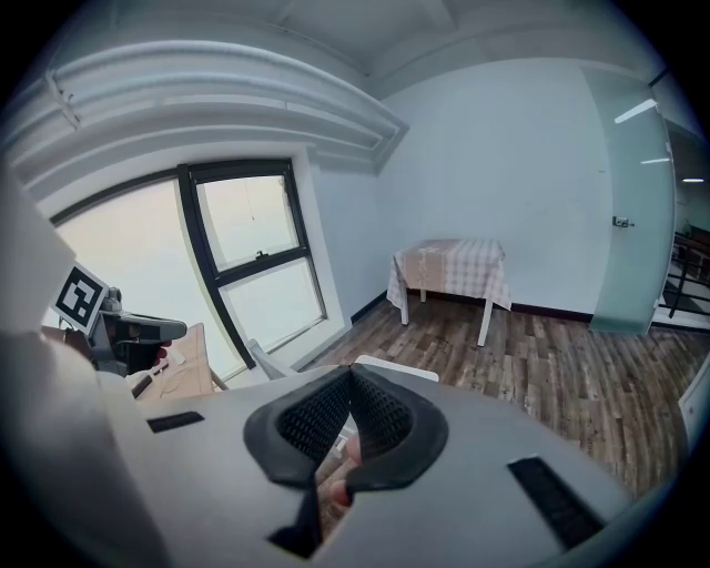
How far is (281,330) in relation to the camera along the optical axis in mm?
1526

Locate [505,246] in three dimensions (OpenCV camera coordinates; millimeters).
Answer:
(1404, -332, 1228)

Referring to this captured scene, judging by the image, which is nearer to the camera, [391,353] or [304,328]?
[391,353]

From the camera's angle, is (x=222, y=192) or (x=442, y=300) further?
(x=442, y=300)

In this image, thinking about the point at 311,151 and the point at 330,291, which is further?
the point at 330,291

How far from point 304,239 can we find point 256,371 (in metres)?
1.25

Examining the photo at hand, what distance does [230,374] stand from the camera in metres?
1.14

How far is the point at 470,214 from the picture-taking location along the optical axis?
1350 millimetres

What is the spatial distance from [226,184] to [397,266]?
1.53 metres

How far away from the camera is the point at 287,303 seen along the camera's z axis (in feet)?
5.10

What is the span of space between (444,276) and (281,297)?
139.6cm

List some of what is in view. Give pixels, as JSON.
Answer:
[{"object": "seat", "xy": [396, 367]}]

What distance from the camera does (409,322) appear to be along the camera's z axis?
5.368 ft

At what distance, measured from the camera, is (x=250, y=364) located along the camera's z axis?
121.7 centimetres

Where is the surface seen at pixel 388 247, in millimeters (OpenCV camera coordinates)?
(455, -451, 2128)

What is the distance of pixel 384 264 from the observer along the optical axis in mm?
2121

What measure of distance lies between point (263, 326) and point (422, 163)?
2225 mm

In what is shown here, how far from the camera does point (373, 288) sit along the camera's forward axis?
2.00m
